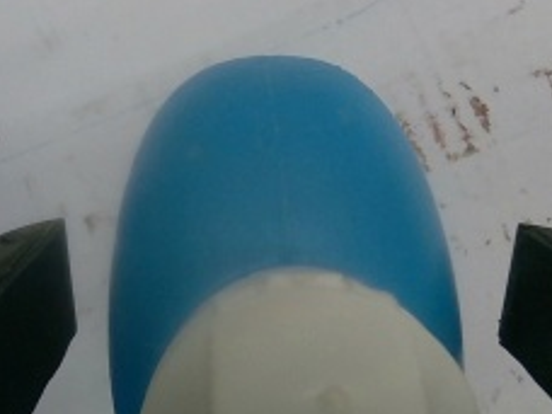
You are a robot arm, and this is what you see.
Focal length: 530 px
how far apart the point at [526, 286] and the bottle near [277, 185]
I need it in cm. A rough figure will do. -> Around 5 centimeters
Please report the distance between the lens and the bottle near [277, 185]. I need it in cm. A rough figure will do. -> Around 7 centimeters
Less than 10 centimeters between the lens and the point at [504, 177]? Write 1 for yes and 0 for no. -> 0
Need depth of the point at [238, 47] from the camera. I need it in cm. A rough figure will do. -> Around 23 centimeters
